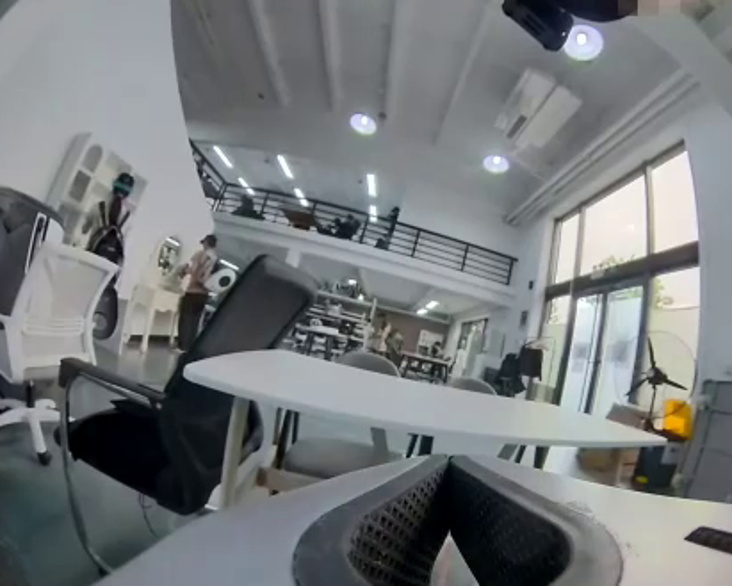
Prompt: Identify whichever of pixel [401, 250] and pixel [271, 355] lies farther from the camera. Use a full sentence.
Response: Measured from the camera, the farther of pixel [401, 250] and pixel [271, 355] is pixel [401, 250].

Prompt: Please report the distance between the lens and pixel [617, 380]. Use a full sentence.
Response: Relative to the camera, pixel [617, 380] sits at a depth of 2.43 metres.

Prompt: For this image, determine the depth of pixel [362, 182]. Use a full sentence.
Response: Pixel [362, 182] lies at roughly 6.80 metres from the camera.

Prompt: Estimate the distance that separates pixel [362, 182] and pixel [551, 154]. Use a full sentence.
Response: Measured in 3D, the distance from pixel [362, 182] to pixel [551, 154] is 4.46 metres.

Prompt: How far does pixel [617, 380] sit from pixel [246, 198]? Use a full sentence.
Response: Measured in 3D, the distance from pixel [246, 198] to pixel [617, 380] is 8.42 metres.

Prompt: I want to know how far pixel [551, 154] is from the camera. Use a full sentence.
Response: Pixel [551, 154] has a depth from the camera of 4.35 metres.

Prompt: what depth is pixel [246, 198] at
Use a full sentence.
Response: The image puts pixel [246, 198] at a depth of 6.76 metres.

